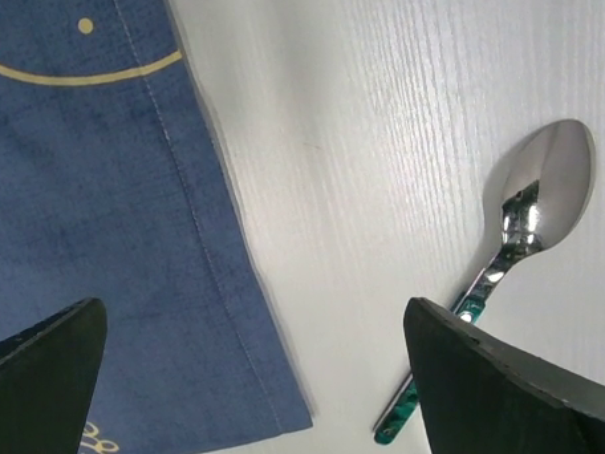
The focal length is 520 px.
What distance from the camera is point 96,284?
276 mm

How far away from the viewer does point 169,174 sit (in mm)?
251

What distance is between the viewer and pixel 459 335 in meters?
0.114

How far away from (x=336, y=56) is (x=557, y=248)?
0.500 ft

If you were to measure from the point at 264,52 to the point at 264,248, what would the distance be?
9.8 centimetres

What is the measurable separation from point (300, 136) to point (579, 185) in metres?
0.135

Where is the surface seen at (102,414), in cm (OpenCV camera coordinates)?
(-12.6, 11.9, 31.8)

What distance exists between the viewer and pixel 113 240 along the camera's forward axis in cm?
26.6

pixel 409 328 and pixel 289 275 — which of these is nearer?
pixel 409 328

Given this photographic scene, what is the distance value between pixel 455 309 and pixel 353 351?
0.062 meters

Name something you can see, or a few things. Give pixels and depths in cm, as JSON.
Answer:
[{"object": "spoon", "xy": [532, 197], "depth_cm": 25.8}]

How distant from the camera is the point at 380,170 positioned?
0.846 ft

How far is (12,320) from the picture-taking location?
28.6 cm

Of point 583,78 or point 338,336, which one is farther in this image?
point 338,336

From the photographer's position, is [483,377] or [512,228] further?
[512,228]

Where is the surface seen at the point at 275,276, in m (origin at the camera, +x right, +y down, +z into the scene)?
(-0.015, 0.027, 0.281)

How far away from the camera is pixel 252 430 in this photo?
322 millimetres

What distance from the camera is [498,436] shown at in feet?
0.308
